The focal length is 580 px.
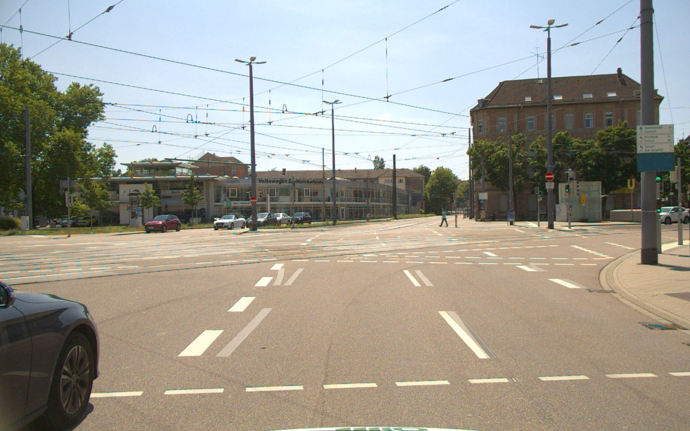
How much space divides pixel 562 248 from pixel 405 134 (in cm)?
1467

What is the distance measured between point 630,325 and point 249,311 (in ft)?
18.5

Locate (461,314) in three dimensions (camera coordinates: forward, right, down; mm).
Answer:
(8969, 1716, 1510)

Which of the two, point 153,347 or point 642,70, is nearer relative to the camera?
point 153,347

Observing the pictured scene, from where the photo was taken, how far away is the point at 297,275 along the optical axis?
13.7m

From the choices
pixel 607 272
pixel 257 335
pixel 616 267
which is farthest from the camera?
pixel 616 267

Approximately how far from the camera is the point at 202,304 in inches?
390

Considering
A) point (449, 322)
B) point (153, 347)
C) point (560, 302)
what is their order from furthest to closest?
point (560, 302) > point (449, 322) > point (153, 347)

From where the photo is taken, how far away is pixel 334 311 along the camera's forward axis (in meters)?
9.14

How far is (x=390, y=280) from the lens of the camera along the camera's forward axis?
42.7 feet

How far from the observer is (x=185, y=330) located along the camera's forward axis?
7.77m

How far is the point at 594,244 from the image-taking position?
2361 cm

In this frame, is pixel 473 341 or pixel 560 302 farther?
pixel 560 302

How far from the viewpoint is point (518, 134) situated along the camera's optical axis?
76.5 metres

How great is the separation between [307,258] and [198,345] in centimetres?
1131

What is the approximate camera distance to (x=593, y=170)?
238 feet

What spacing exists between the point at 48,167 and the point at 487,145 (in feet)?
173

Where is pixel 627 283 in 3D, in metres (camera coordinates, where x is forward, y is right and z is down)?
(12.52, 5.97, 1.46)

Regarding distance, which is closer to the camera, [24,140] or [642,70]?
[642,70]

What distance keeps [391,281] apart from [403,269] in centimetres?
224

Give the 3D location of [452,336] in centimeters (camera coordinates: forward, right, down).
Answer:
(727, 127, 149)

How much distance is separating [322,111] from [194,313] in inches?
683

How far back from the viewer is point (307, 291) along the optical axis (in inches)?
451
